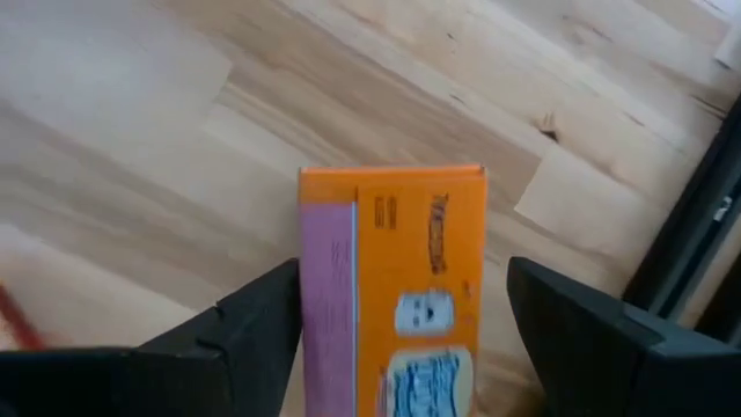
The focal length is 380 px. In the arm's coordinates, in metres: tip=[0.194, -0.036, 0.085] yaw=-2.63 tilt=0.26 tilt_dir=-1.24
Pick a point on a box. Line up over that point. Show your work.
Box: at (395, 219)
Spot straight below the gripper: (413, 271)
Error right in the picture ≈ -0.008 m
Error up in the picture ≈ 0.018 m
Picture right, in the arm's axes = (cos(yaw), sin(yaw)) = (cos(-2.63), sin(-2.63)) = (-0.872, -0.490)
Picture up, in the arm's axes = (-sin(yaw), cos(yaw)) = (0.490, -0.872)
Move = error right × picture right + error up × picture up = -0.008 × (-0.872, -0.490) + 0.018 × (0.490, -0.872) = (0.016, -0.012) m
Goal = tip + move = (0.194, -0.036) + (0.016, -0.012) = (0.210, -0.048) m
Length of the move = √(0.016² + (-0.012)²) = 0.02000 m
Lined up before moving (within 0.02 m)? 0.02000 ≥ 0.02, so no
